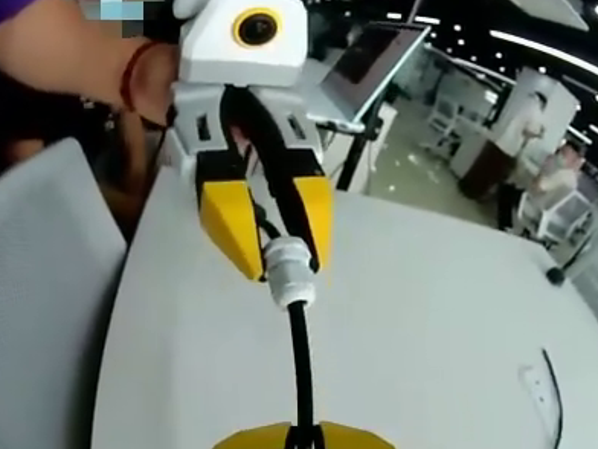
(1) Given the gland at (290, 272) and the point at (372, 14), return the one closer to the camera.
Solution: The gland at (290, 272)
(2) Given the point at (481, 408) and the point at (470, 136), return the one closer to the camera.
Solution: The point at (481, 408)
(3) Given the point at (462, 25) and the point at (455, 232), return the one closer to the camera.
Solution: The point at (455, 232)
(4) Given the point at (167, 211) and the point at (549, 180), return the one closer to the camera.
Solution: The point at (167, 211)
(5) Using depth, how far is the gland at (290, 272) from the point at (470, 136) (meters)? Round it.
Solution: 4.4 m
